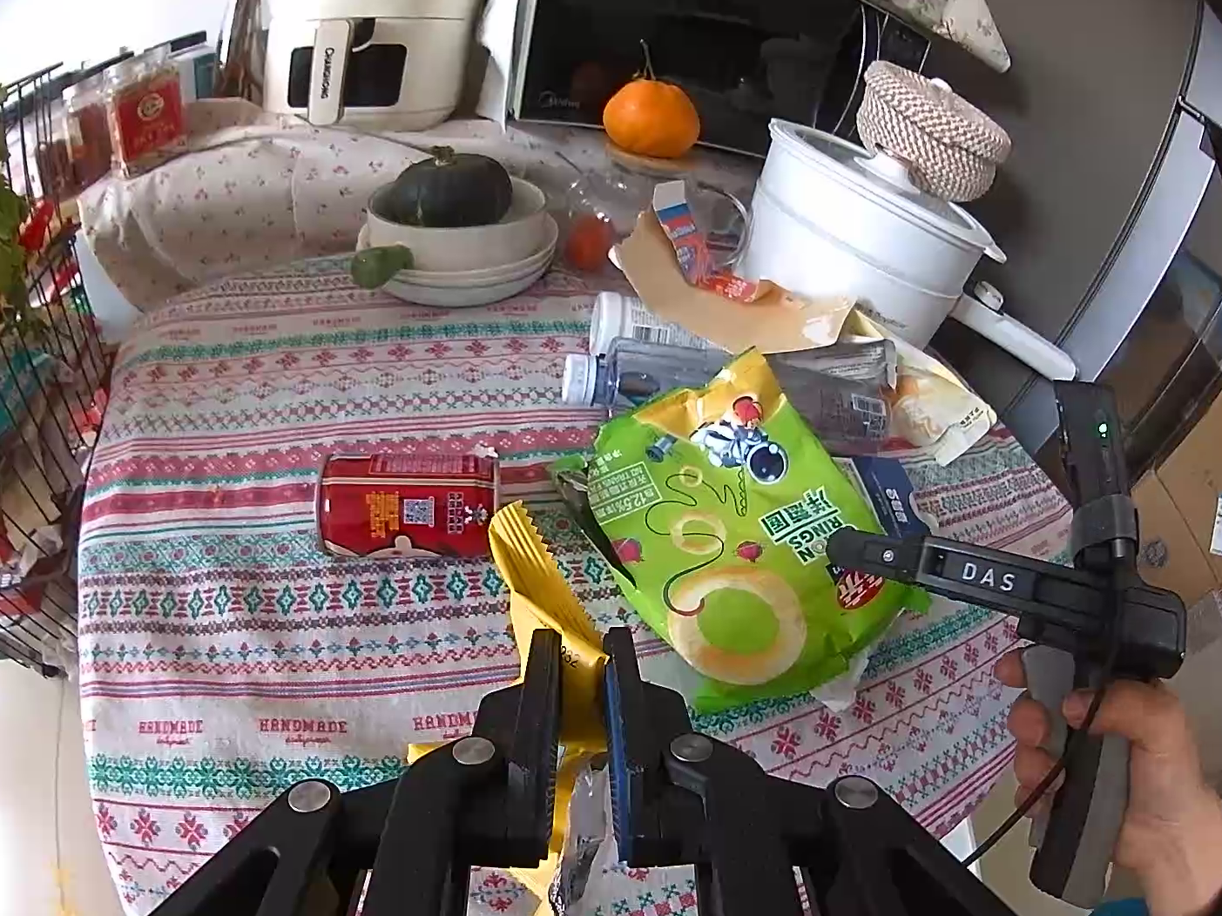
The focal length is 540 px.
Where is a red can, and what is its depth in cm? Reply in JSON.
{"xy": [407, 503], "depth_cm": 22.7}
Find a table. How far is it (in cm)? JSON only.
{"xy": [237, 618], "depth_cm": 21.6}
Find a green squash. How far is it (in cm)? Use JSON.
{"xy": [451, 218], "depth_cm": 35.6}
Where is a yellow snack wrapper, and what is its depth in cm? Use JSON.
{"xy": [541, 583], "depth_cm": 13.2}
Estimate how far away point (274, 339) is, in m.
0.341
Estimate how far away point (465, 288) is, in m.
0.368
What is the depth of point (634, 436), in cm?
29.1
